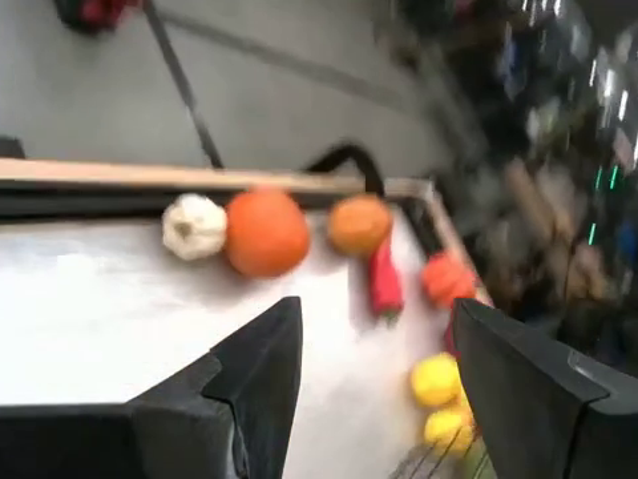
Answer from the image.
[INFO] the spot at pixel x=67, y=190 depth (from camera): 28.7 cm
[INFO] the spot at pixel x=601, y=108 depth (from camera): 364.6 cm
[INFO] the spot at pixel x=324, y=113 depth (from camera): 273.2 cm
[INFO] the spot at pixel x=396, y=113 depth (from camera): 378.4 cm
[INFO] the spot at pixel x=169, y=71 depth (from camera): 180.2 cm
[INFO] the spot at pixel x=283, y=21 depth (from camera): 289.5 cm
